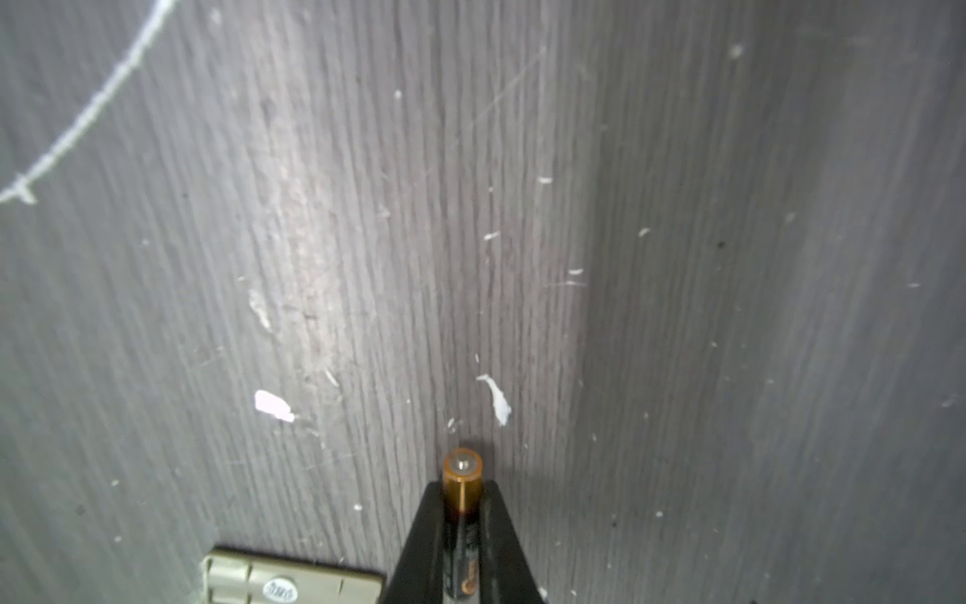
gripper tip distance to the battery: 1.4 cm
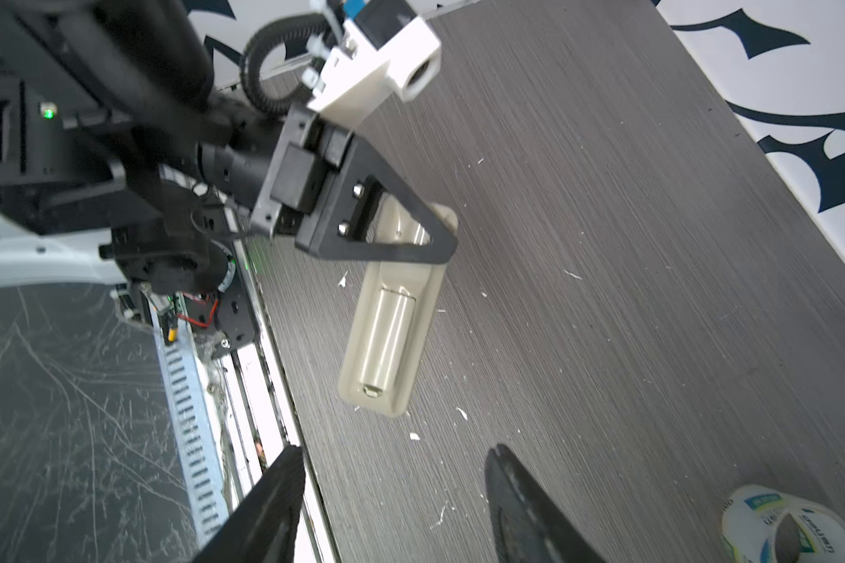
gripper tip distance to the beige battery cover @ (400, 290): 11.3 cm
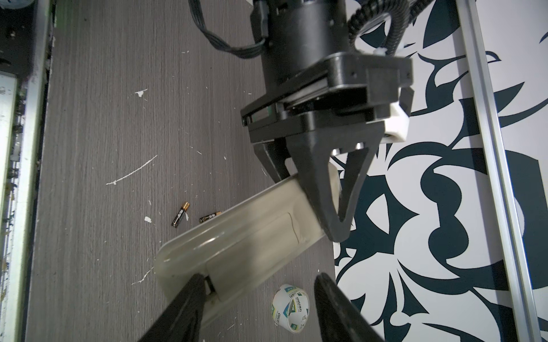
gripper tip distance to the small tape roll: 41.3 cm
